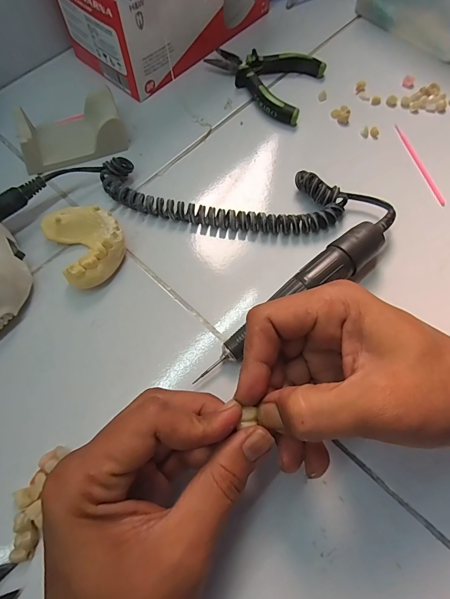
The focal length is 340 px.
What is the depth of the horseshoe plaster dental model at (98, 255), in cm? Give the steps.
Opposite edges: (65, 208), (102, 284)
Real span across the view ≈ 6.6 cm
Span in pixels = √((102 - 65)² + (284 - 208)²) = 85 px
Distance from the camera = focal length × real span / span in pixels = 340 × 6.6 / 85 = 26.4 cm
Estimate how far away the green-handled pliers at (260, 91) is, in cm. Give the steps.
Opposite edges: (204, 59), (298, 112)
Real span across the view ≈ 10.9 cm
Span in pixels = √((298 - 204)² + (112 - 59)²) = 108 px
Distance from the camera = focal length × real span / span in pixels = 340 × 10.9 / 108 = 34.3 cm
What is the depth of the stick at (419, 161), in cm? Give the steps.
Opposite edges: (395, 124), (444, 205)
Real span across the view ≈ 8.7 cm
Span in pixels = √((444 - 395)² + (205 - 124)²) = 95 px
Distance from the camera = focal length × real span / span in pixels = 340 × 8.7 / 95 = 31.1 cm
